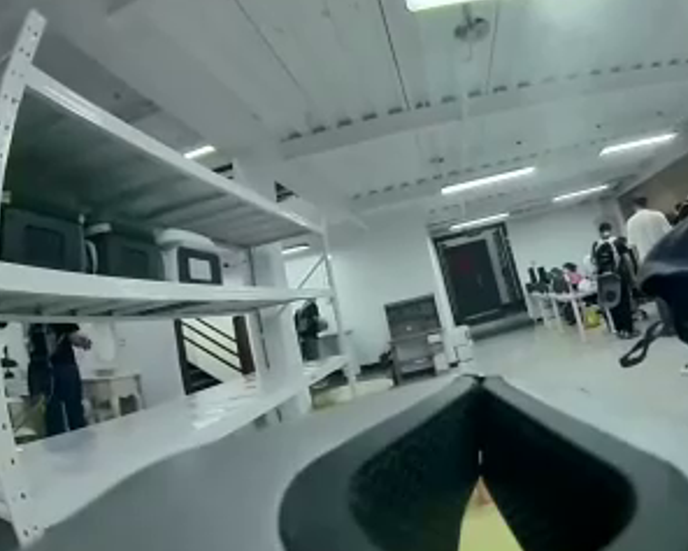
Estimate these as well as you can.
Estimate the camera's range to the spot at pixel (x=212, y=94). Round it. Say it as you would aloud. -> two hundred twenty-one centimetres
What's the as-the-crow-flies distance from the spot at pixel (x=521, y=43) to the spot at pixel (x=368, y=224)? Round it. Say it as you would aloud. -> four hundred sixteen centimetres
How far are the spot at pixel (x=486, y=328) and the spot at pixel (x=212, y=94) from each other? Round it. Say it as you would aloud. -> five hundred twenty-four centimetres
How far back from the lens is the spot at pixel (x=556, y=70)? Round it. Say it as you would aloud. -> two hundred twenty-three centimetres
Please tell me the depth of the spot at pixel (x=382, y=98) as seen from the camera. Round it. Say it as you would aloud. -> two hundred sixty centimetres
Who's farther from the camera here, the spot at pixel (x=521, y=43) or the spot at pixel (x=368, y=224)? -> the spot at pixel (x=368, y=224)
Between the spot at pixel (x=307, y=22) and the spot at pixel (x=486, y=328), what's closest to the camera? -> the spot at pixel (x=307, y=22)
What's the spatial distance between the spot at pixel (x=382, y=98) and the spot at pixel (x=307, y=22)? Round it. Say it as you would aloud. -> one hundred two centimetres
